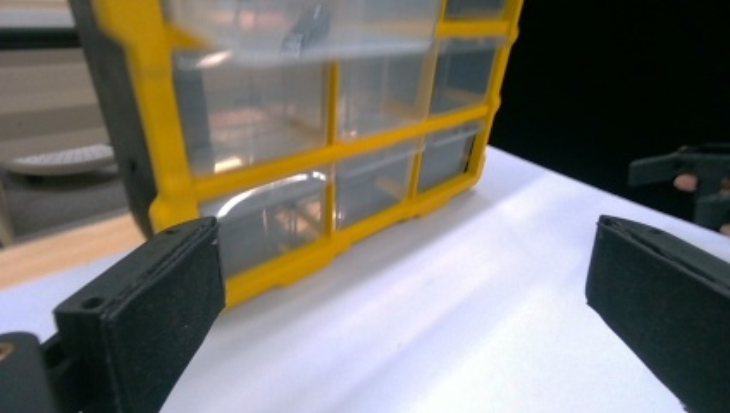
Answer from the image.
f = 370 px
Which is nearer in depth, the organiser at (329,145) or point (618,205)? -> The organiser at (329,145)
